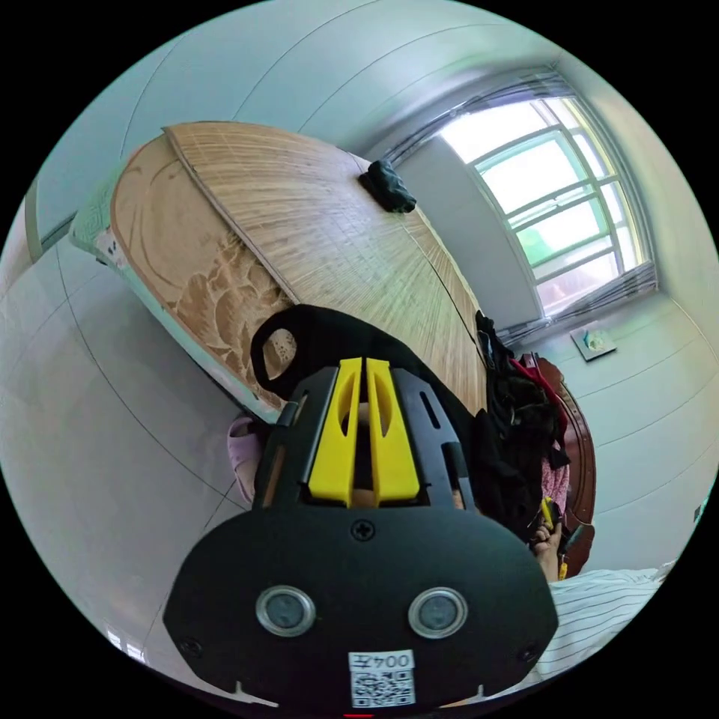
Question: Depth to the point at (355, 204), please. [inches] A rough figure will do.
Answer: 20 in.

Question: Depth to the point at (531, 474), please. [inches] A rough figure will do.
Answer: 29 in.

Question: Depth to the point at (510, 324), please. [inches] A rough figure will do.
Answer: 91 in.

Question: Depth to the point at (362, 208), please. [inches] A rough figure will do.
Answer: 21 in.

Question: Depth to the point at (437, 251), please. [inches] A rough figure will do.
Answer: 42 in.

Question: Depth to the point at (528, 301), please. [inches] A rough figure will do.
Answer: 81 in.

